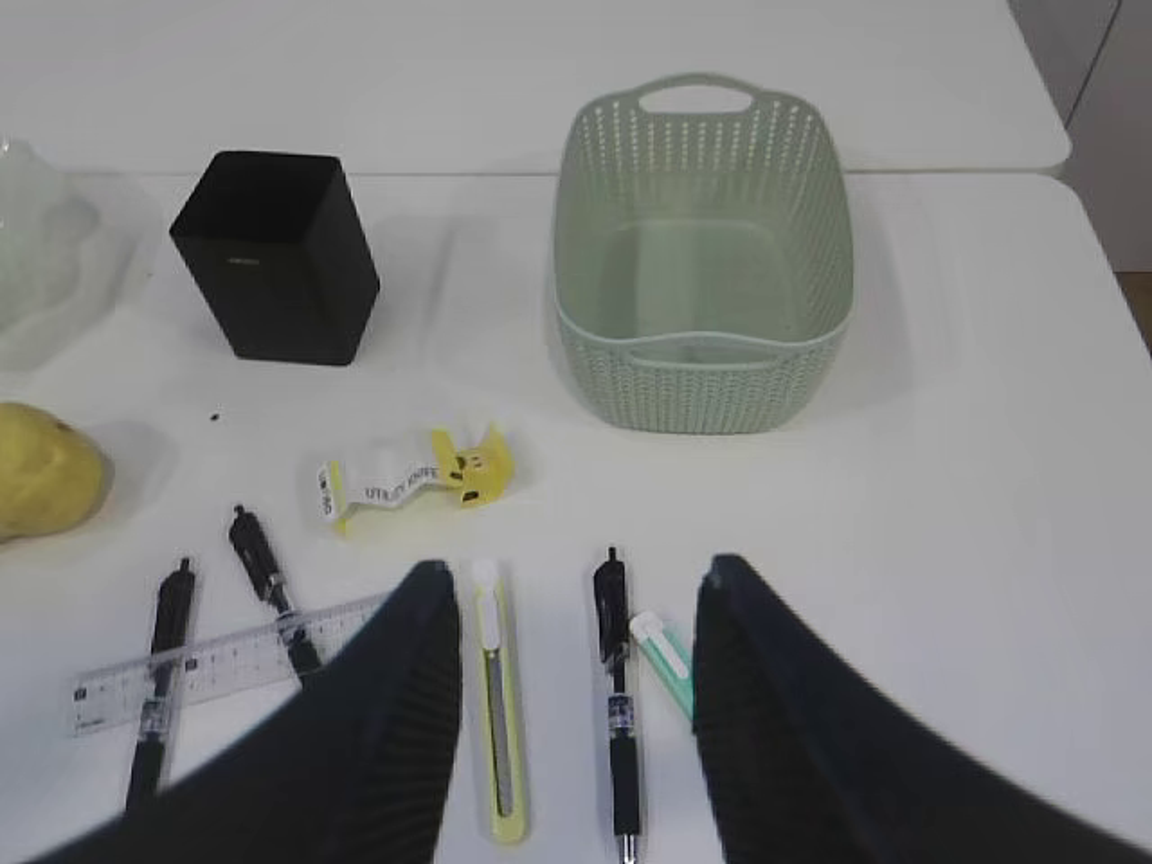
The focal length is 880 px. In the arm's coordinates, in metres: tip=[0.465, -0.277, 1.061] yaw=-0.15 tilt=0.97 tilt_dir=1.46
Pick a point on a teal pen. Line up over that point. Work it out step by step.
Teal pen: pixel (654, 638)
Going straight down, the gripper lands at: (598, 819)
Gap right in the picture ≈ 0.027 m
Gap up in the picture ≈ 0.074 m
Picture right, in the arm's axes = (cos(yaw), sin(yaw)) = (cos(-0.15), sin(-0.15)) = (0.989, -0.149)
Picture up, in the arm's axes = (-sin(yaw), cos(yaw)) = (0.149, 0.989)
Move = gap right * picture right + gap up * picture up = 0.027 * (0.989, -0.149) + 0.074 * (0.149, 0.989) = (0.038, 0.069) m
Target = tip + move = (0.465, -0.277) + (0.038, 0.069) = (0.503, -0.208) m
Distance to move = sqrt(0.038^2 + 0.069^2) = 0.079 m
Already lined up (within 0.02 m)? 0.079 >= 0.02, so no
